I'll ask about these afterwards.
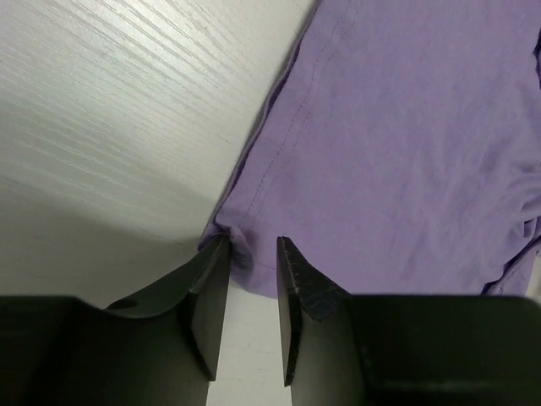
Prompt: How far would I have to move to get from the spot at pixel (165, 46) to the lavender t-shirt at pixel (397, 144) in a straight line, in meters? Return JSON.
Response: {"estimate_m": 0.147}

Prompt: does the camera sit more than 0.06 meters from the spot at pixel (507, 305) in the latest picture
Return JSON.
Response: {"estimate": false}

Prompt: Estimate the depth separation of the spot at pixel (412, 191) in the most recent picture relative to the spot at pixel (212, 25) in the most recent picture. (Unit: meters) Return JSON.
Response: {"estimate_m": 0.108}

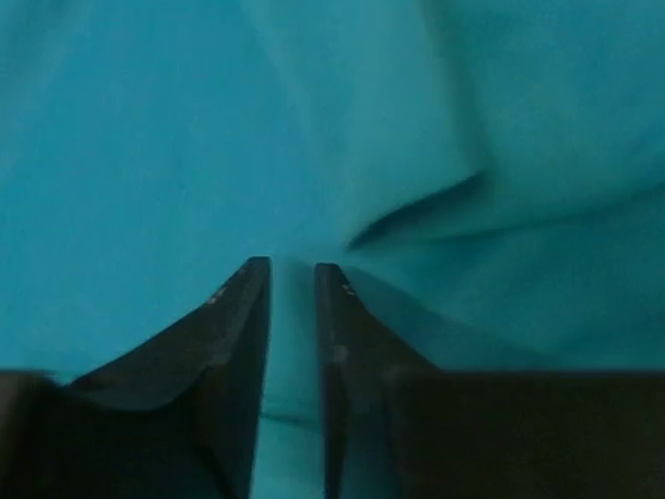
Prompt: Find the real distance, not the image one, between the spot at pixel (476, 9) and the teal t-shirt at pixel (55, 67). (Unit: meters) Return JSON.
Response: {"estimate_m": 0.135}

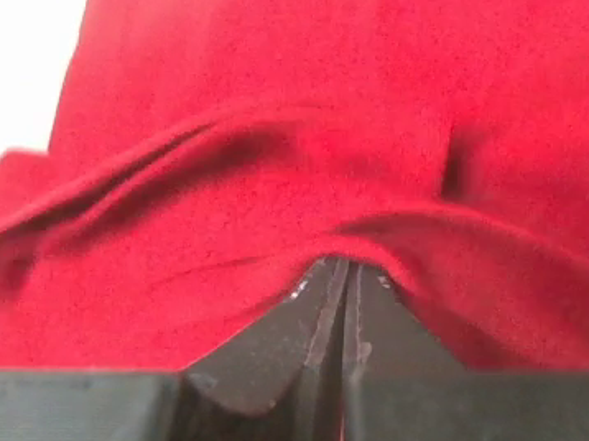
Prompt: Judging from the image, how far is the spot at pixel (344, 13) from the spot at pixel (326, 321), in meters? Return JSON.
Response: {"estimate_m": 0.090}

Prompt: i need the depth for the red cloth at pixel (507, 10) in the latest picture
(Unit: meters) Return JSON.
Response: {"estimate_m": 0.139}

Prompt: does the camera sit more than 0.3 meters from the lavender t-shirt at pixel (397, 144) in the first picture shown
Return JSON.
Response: {"estimate": false}

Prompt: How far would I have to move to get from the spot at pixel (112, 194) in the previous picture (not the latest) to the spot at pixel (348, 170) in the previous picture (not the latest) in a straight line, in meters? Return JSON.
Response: {"estimate_m": 0.085}

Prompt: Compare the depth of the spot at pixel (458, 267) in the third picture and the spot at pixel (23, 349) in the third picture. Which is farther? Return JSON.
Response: {"estimate": "spot at pixel (23, 349) in the third picture"}

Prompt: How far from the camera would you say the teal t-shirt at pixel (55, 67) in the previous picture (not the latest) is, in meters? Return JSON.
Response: {"estimate_m": 0.188}

